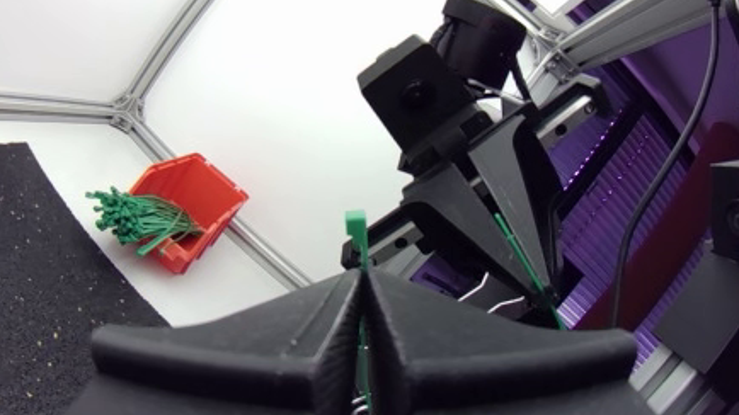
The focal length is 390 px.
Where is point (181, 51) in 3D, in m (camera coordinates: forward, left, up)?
(0.790, 0.451, 0.364)

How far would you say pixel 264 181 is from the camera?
2.712 ft

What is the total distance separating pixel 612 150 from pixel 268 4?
2.429 meters

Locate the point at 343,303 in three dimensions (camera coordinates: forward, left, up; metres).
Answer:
(0.076, 0.005, -0.019)

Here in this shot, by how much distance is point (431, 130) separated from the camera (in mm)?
195

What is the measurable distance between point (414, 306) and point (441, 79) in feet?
0.465

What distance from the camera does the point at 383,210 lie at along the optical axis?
0.817 meters

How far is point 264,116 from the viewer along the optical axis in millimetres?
802

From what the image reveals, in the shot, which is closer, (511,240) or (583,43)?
(511,240)

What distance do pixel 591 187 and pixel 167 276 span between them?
8.455 ft

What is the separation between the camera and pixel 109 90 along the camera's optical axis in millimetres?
731

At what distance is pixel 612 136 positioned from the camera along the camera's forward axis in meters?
2.282

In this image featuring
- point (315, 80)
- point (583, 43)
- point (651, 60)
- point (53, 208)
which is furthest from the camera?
point (651, 60)

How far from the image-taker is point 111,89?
28.89 inches

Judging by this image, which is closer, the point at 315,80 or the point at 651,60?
the point at 315,80

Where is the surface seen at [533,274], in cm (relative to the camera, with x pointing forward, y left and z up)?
(11.5, -5.2, -2.2)

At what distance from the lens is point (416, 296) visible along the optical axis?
3.08 inches

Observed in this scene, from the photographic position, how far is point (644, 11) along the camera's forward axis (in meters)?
0.376

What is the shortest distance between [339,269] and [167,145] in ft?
1.660

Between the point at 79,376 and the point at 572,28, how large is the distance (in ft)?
3.044

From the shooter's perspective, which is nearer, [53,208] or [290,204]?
[53,208]

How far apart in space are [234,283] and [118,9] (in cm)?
59.8

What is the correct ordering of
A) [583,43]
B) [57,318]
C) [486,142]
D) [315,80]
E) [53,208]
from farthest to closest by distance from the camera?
[315,80], [583,43], [53,208], [57,318], [486,142]
